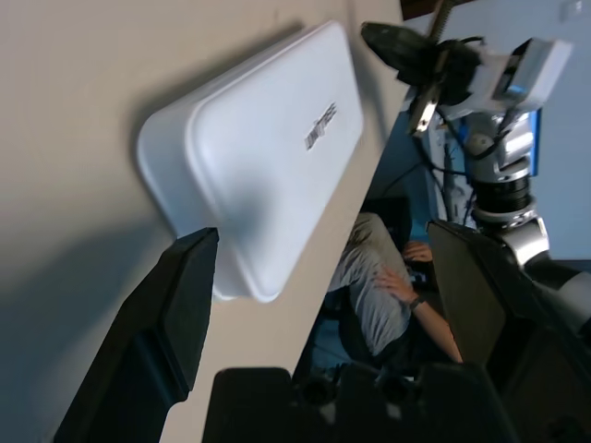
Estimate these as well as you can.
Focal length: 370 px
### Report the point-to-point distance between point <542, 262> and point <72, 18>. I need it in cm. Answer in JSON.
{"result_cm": 54.7}

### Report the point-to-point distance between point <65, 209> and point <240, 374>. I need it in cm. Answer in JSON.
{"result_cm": 7.6}

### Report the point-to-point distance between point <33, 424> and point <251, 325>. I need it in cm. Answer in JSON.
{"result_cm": 10.0}

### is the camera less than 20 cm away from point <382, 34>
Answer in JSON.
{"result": false}

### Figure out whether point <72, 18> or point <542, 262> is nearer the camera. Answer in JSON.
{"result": "point <72, 18>"}

